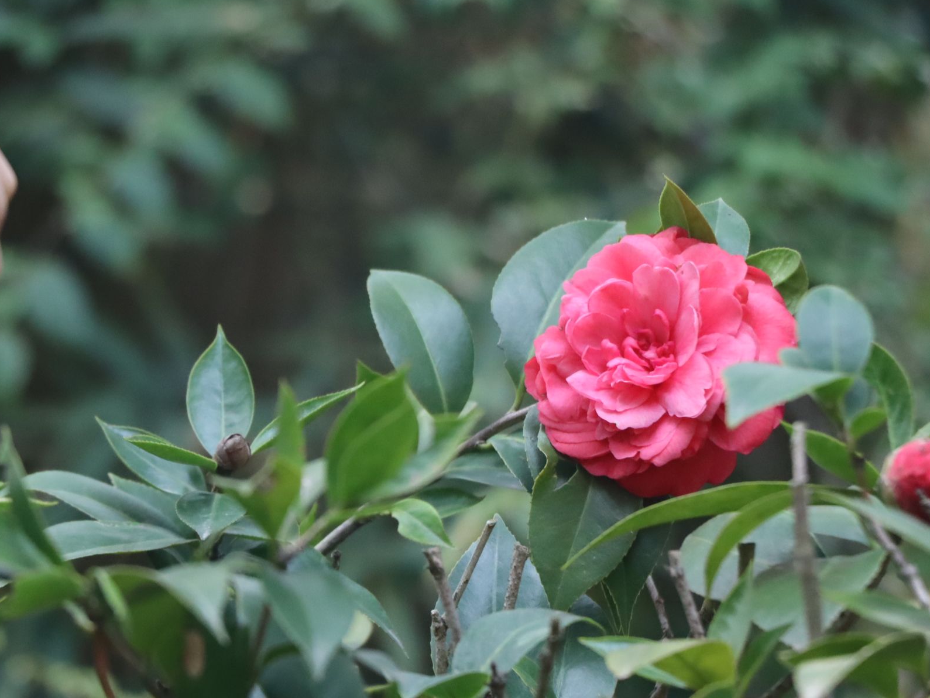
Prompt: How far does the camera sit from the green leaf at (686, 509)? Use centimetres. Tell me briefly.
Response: Approximately 46.1 centimetres.

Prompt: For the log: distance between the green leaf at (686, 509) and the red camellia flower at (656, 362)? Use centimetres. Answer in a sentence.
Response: I'd say 5.8 centimetres.

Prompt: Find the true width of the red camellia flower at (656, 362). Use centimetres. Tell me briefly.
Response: 8.9 centimetres or so.

